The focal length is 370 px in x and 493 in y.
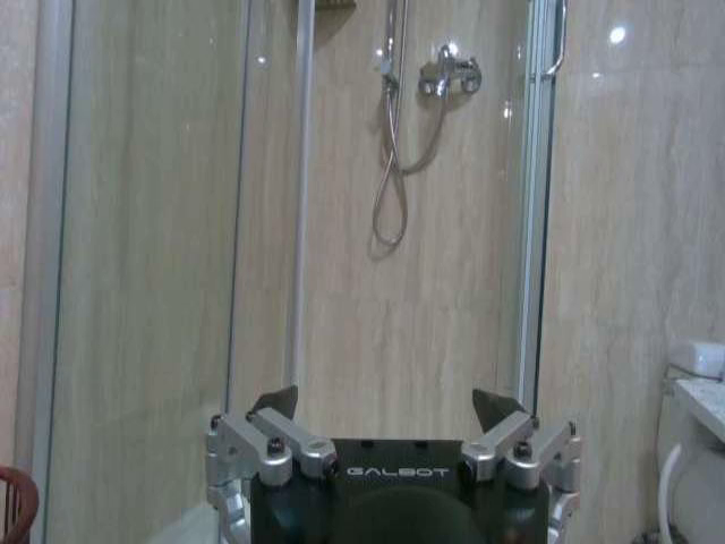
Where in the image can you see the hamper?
(14, 503)

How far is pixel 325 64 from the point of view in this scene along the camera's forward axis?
53.36 inches

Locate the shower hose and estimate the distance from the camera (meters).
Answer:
(393, 146), 1.273 meters

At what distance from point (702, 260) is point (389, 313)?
2.958 feet

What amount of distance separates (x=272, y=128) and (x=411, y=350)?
2.370 feet

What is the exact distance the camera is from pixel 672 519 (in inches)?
35.72

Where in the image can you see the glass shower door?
[159, 248]

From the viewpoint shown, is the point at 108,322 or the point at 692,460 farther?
the point at 692,460

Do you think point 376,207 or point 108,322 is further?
point 376,207

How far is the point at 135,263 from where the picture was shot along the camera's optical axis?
2.392ft

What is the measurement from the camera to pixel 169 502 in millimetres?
770

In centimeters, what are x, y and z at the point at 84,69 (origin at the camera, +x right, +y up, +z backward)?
(-49.4, 26.4, -64.3)

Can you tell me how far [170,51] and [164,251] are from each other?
1.051 feet

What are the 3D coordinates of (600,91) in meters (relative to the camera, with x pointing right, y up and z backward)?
(0.708, 0.411, -1.118)

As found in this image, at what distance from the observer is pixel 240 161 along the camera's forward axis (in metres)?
1.025

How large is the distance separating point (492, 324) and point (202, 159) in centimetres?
89.1

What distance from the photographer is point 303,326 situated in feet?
4.412

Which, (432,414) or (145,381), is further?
(432,414)

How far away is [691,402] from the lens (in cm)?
77.7

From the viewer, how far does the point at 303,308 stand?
4.419 feet
